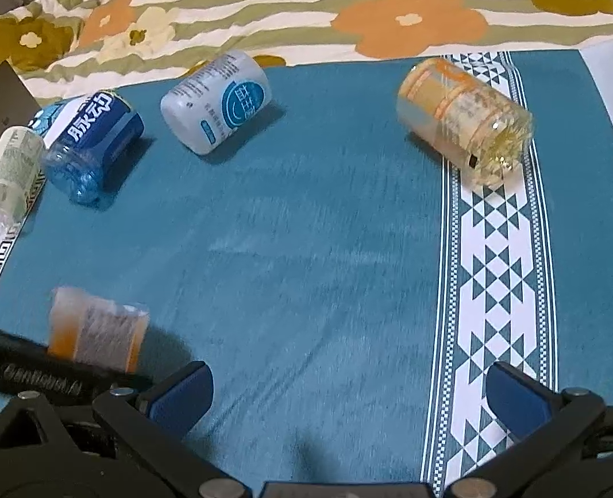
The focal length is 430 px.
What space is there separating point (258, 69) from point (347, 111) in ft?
0.263

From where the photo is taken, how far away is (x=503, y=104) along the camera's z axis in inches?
9.03

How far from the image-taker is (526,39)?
23.98 inches

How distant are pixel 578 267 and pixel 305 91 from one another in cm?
26.4

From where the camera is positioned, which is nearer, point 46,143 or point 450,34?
point 46,143

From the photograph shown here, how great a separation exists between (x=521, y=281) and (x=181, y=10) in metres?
1.089

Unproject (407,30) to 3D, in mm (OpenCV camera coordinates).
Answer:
(176, -401, 695)

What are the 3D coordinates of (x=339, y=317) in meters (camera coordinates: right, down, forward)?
(0.019, 0.040, 0.245)

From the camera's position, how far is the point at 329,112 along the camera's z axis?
34.0 centimetres

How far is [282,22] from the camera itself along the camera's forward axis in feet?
2.605

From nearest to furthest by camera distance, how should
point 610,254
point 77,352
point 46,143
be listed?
1. point 77,352
2. point 610,254
3. point 46,143

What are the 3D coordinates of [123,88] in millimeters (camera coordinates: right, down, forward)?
(-224, -194, 462)

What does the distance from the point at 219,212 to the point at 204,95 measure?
9.0 centimetres

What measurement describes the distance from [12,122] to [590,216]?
103.0 centimetres

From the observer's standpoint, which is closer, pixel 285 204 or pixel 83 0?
pixel 285 204

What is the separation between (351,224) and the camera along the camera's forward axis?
27.7cm

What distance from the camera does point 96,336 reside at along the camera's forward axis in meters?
0.205

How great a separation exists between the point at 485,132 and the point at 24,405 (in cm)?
24.8

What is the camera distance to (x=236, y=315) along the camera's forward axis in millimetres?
261

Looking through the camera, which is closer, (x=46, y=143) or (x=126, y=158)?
(x=126, y=158)

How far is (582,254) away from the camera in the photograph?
22.5 cm

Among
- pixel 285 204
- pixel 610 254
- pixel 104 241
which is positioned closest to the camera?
pixel 610 254

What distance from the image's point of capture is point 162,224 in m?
0.317
